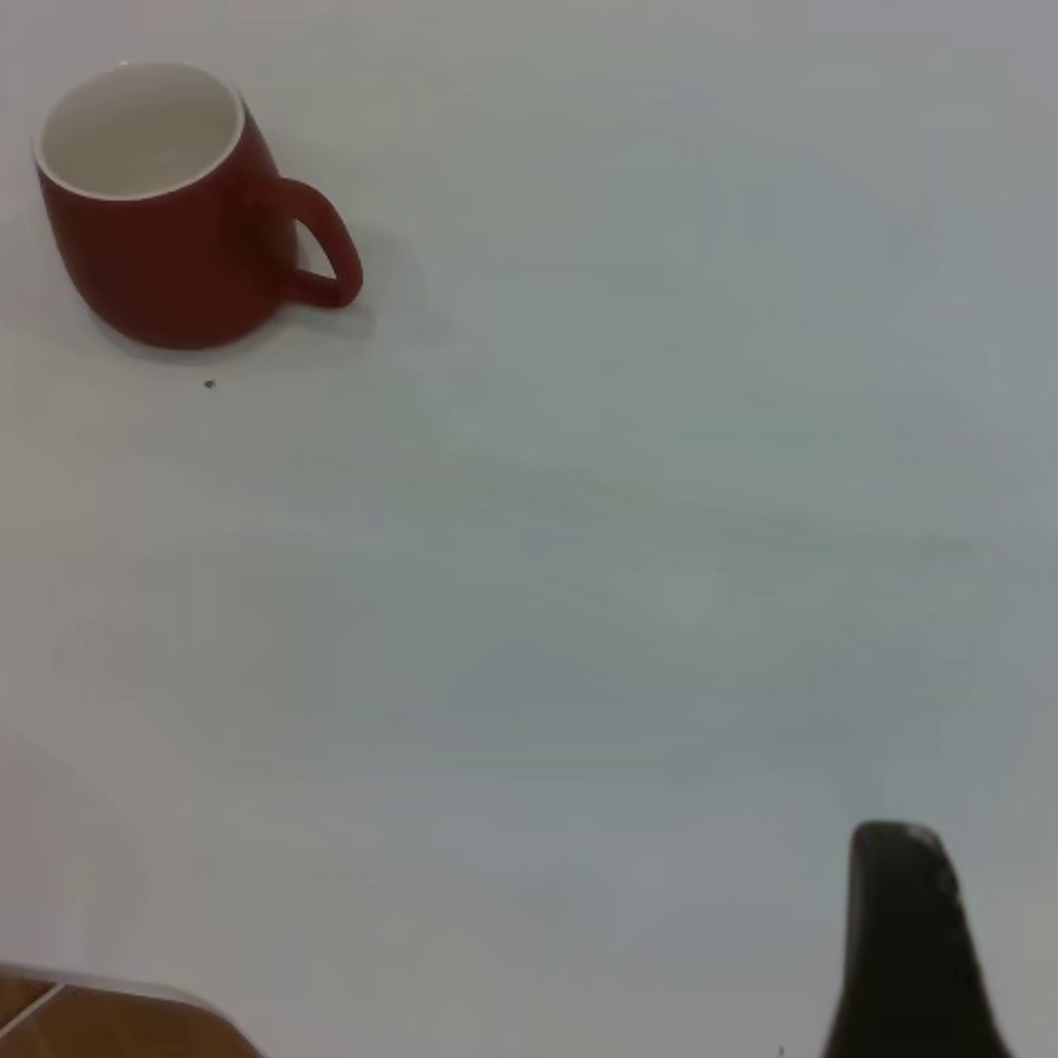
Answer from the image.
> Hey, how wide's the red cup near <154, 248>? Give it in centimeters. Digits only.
9.0
